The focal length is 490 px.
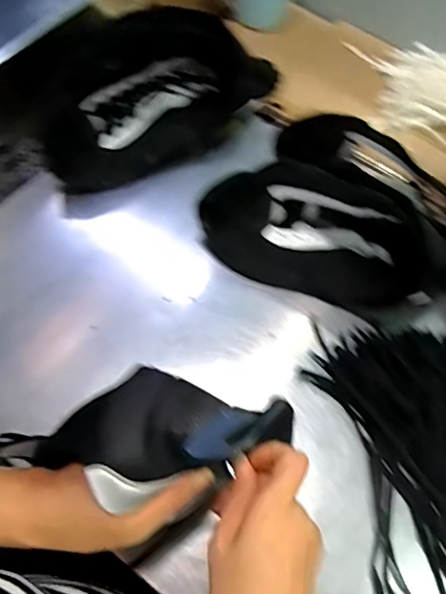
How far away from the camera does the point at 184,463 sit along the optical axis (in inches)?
13.04

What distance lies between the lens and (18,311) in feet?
1.688

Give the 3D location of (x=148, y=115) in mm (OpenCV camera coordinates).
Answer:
(-91, -222, 604)

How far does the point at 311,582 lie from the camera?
29.7 cm

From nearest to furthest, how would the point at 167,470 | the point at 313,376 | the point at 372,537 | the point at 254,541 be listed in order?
the point at 254,541, the point at 167,470, the point at 372,537, the point at 313,376

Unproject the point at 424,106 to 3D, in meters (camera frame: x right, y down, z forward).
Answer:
(0.259, -0.244, 0.620)

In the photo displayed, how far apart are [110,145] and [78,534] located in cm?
43.4

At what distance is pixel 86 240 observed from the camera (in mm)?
552

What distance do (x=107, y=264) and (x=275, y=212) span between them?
193mm

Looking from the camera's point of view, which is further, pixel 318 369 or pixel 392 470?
pixel 318 369

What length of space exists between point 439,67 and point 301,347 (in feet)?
1.436

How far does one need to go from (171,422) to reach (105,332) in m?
0.208

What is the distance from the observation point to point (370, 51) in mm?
723

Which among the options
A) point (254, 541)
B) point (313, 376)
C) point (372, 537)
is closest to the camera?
point (254, 541)

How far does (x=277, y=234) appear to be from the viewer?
1.801 ft

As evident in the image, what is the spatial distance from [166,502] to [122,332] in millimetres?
212

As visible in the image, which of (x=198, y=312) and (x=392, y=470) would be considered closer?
(x=392, y=470)

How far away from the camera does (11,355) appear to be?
0.494 m

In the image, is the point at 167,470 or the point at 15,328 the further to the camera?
the point at 15,328

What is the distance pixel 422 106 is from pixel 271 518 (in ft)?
1.792

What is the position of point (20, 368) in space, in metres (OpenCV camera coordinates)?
(-0.197, 0.070, 0.489)

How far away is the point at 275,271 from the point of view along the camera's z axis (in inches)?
21.32

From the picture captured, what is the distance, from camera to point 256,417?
1.094 ft
